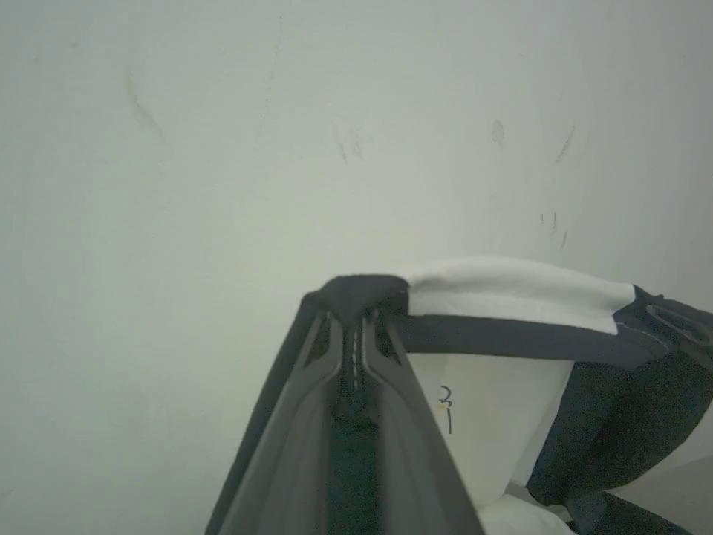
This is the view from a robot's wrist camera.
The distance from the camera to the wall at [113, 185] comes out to 169 mm.
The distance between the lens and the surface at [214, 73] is 202 mm.
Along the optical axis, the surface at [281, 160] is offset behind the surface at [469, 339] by 69 mm.
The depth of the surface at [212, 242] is 194 mm.
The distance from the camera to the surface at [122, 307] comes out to 180 mm.
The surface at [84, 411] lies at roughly 193 mm from the camera.
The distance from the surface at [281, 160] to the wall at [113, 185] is 84 mm.
